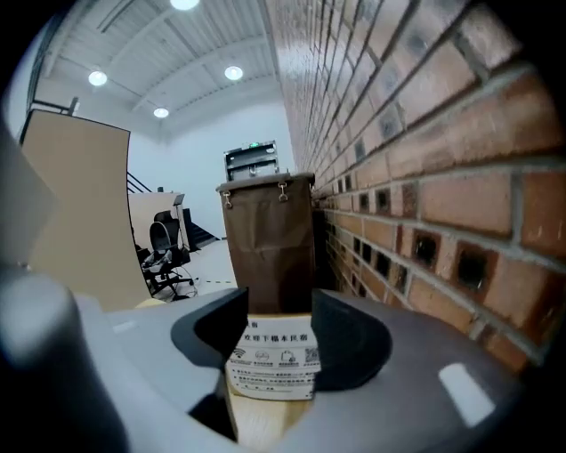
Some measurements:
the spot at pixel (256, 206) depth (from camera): 50.5 centimeters.
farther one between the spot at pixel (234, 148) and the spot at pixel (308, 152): The spot at pixel (234, 148).
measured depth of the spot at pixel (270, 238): 51.9 centimeters.
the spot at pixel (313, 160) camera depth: 86.4 centimeters.
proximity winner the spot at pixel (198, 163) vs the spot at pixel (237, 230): The spot at pixel (237, 230).
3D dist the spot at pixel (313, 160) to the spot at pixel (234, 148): 458.2 centimeters.
